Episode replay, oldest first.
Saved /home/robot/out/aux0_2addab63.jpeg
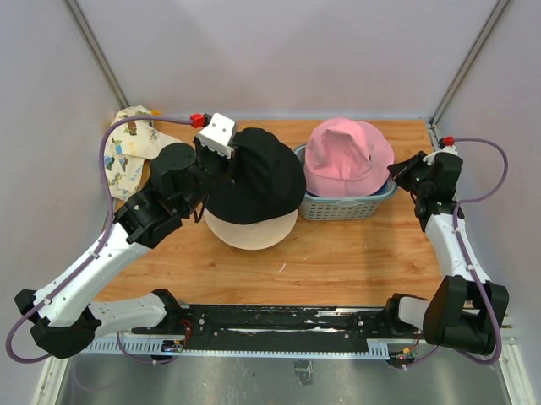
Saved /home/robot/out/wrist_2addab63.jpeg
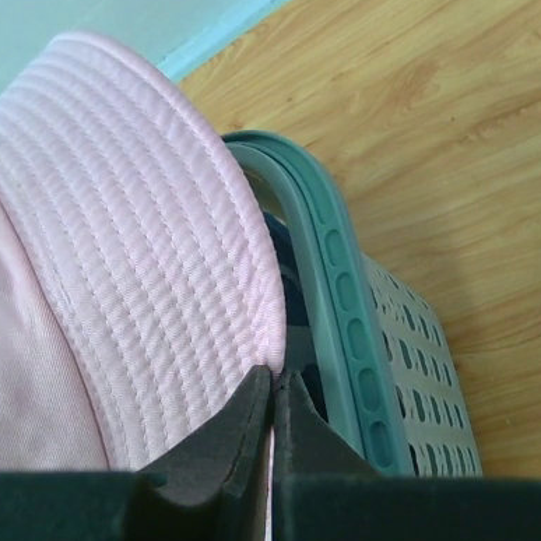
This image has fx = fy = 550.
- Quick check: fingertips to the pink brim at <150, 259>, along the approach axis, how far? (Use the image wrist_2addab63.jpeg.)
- 4 cm
